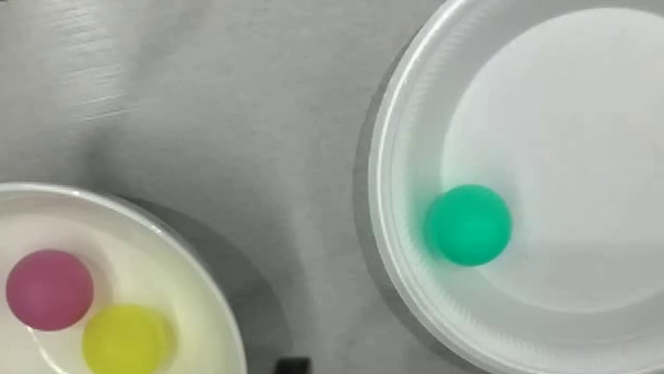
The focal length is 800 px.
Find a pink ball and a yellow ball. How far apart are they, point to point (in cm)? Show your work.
Pink ball: at (47, 281), depth ~ 37.3 cm
Yellow ball: at (126, 330), depth ~ 39.0 cm
Offset across the image ~ 3.9 cm
Depth offset = 39.0 - 37.3 = 1.7 cm
Total distance = sqrt(offset across the image**2 + depth offset**2) = sqrt(3.9**2 + 1.7**2) = 4.3 cm
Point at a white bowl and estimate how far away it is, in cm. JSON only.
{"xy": [615, 86], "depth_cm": 38.9}
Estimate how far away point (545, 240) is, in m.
0.413
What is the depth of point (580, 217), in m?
0.410
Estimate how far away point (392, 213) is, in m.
0.393
